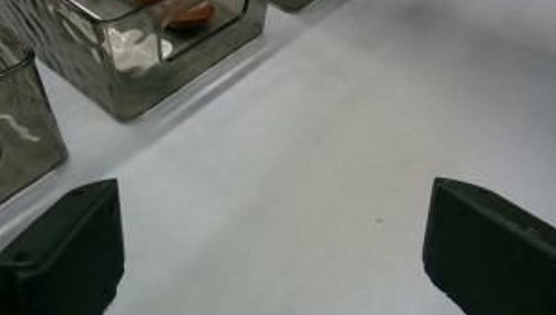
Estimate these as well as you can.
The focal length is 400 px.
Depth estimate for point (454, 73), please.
Its depth is about 34.5 cm.

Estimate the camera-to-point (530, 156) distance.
Its depth is about 29.7 cm.

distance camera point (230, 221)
Close to 22.7 cm.

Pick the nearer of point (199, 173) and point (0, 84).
Pretty sure it's point (0, 84).

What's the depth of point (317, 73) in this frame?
It's 31.9 cm away.

